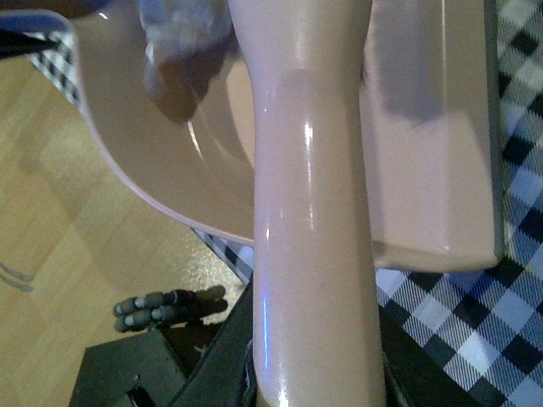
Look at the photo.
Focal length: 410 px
Check if point column 355, row 309 is closer to camera than point column 477, row 159. Reply YES or NO. Answer: YES.
Is the brush handle at column 313, row 246 further back in the scene than point column 144, row 384? Reply YES or NO. Answer: NO.
Depth of point column 496, row 36 from the viewer? Answer in a sentence. Answer: In camera coordinates, point column 496, row 36 has a depth of 15.9 centimeters.
Estimate the distance from the camera to point column 356, row 106. Answer in a sentence. Answer: Point column 356, row 106 sits 8.6 centimeters from the camera.
Estimate the distance from the camera to point column 372, row 349. Answer in a sentence. Answer: The camera sees point column 372, row 349 at a depth of 7.2 centimeters.
Check whether the distance from the camera to point column 538, row 201 is below 8 centimeters. Reply YES or NO. Answer: NO.
